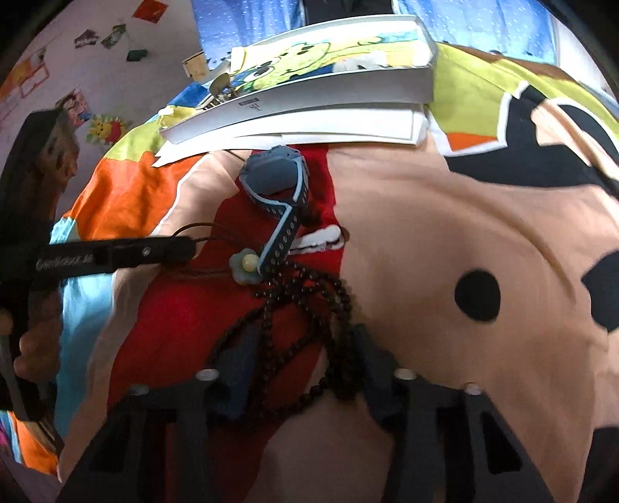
camera depth of pixel (240, 107) (meters): 0.19
pixel (502, 267) ↔ the grey tray @ (309, 96) distance (meters): 0.19
pixel (372, 402) distance from lens (meters): 0.07
camera range to the flower pendant @ (244, 266) (meters): 0.14
distance camera to the grey tray @ (309, 96) (meters): 0.16
pixel (307, 412) vs the blue watch @ (274, 178) nearer: pixel (307, 412)
pixel (489, 149)/pixel (221, 84) farther from lens: pixel (221, 84)
